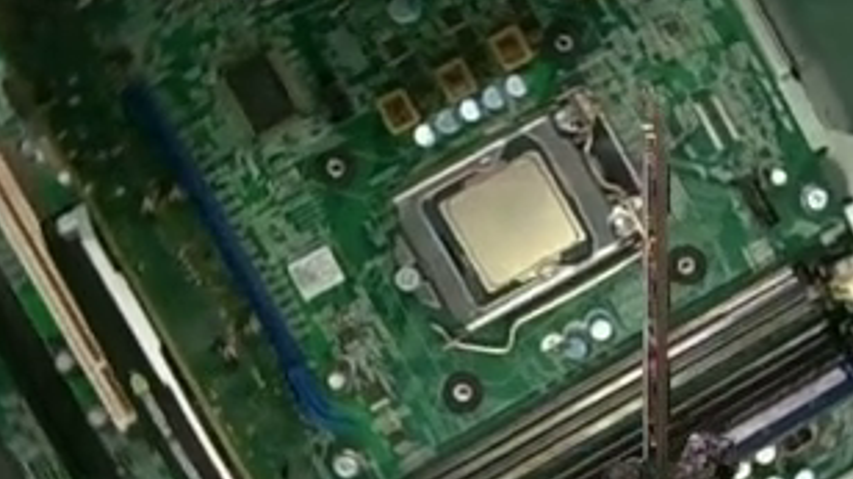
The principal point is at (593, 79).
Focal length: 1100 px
xyz of the CPU socket relative to the camera, in millimeters, axes x right, y down, z forward.
=> -25, 44, 315
